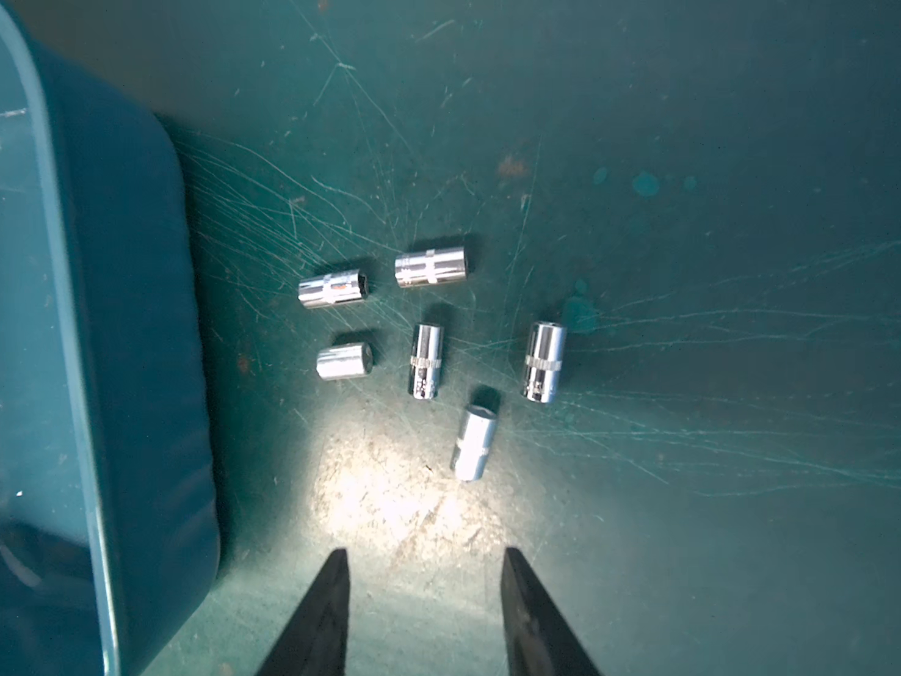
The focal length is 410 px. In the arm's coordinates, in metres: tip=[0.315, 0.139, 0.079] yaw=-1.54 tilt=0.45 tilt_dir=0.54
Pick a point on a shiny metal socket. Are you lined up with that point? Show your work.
Shiny metal socket: at (547, 337)
Spot straight below the gripper: (456, 475)
Gap right in the picture ~ 0.033 m
Gap up in the picture ~ 0.053 m
Picture right, in the arm's axes = (cos(yaw), sin(yaw)) = (cos(-1.54), sin(-1.54)) = (0.031, -1.000)
Picture up, in the arm's axes = (-sin(yaw), cos(yaw)) = (1.000, 0.031)
Move = gap right * picture right + gap up * picture up = 0.033 * (0.031, -1.000) + 0.053 * (1.000, 0.031) = (0.054, -0.031) m
Target = tip + move = (0.315, 0.139) + (0.054, -0.031) = (0.369, 0.108) m
Distance to move = sqrt(0.054**2 + (-0.031)**2) = 0.062 m
Lined up (within 0.02 m)? 0.062 >= 0.02, so no
